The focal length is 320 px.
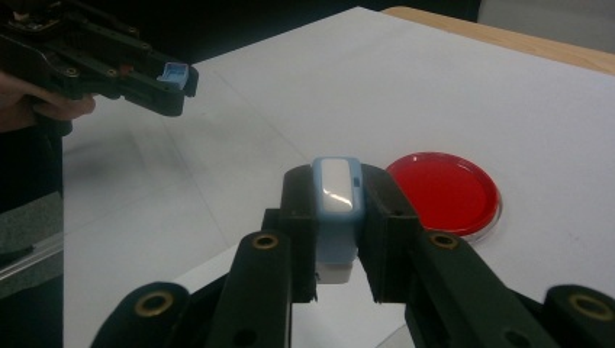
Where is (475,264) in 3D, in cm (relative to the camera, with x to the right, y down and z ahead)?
(3.4, 1.8, 6.3)

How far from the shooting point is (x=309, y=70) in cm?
40.3

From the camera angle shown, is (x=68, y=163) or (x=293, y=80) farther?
(x=293, y=80)

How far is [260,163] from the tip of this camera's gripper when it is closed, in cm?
17.9

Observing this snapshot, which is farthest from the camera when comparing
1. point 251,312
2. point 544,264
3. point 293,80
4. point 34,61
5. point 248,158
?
point 293,80

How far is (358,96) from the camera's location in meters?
0.341

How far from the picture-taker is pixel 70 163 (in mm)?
319

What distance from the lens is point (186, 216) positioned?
0.247 m

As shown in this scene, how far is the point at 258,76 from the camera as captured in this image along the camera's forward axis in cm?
41.0

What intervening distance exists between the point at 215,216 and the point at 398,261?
191mm

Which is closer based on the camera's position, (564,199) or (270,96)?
(564,199)

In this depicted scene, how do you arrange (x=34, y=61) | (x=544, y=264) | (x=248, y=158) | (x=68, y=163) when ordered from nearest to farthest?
1. (x=544, y=264)
2. (x=34, y=61)
3. (x=248, y=158)
4. (x=68, y=163)

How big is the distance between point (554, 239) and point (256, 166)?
0.221m

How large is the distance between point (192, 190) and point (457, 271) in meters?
0.243

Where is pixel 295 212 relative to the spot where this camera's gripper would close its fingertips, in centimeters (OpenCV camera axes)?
(-1.2, 0.1, -3.6)

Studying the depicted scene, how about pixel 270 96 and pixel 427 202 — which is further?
pixel 270 96

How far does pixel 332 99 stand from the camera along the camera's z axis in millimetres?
343

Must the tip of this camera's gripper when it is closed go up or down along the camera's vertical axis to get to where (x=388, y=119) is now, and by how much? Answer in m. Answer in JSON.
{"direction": "up", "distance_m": 0.061}

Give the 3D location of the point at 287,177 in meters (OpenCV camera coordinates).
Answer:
(-0.005, 0.001, 0.095)

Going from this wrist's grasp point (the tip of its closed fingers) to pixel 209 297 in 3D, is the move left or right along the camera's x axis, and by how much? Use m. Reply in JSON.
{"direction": "left", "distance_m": 0.029}

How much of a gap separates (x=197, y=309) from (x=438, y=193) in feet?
0.612

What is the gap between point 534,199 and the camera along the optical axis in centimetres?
21.3

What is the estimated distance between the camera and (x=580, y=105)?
28.0 centimetres

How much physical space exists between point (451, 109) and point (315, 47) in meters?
0.231

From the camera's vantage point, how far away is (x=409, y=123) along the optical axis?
293mm

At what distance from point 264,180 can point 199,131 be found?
0.116m

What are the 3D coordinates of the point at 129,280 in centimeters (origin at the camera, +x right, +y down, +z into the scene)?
(-11.9, 7.2, 21.1)
